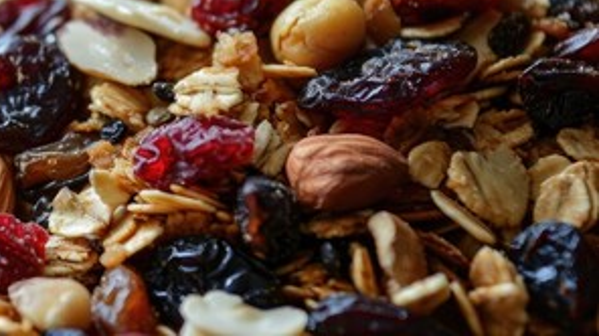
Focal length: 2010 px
How wide does the hand have to open to take the whole almond near (345,171) (centimeters)?
-> 1.0 cm.
Give an estimate of the overall length of the dried cranberry near (391,79).
A. 2.4 cm
B. 1.3 cm
C. 4.5 cm
-> A
depth of the nut near (142,15)
A. 29.1 cm
B. 13.5 cm
-> A
